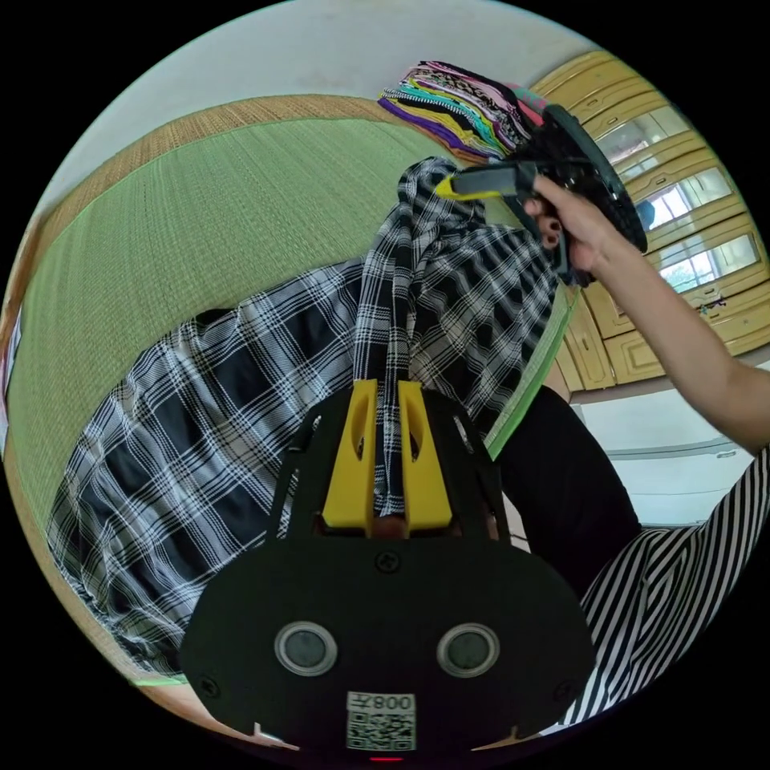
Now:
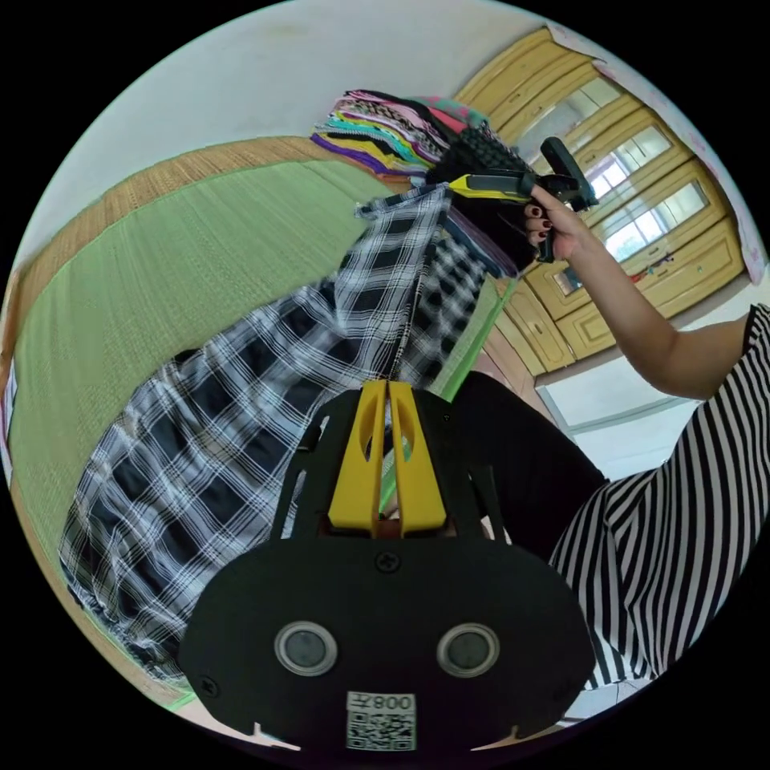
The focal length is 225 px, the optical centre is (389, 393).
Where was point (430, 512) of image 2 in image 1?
on the gripper
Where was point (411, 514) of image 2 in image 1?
on the gripper
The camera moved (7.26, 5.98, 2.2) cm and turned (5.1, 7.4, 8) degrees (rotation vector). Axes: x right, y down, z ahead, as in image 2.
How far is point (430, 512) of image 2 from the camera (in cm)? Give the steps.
Same point in image 1: it moves with the camera, so can't triangulate
Depth by eye ≈ 6.4 cm
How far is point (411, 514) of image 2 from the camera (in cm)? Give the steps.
Same point in image 1: it moves with the camera, so can't triangulate
Depth by eye ≈ 6.4 cm
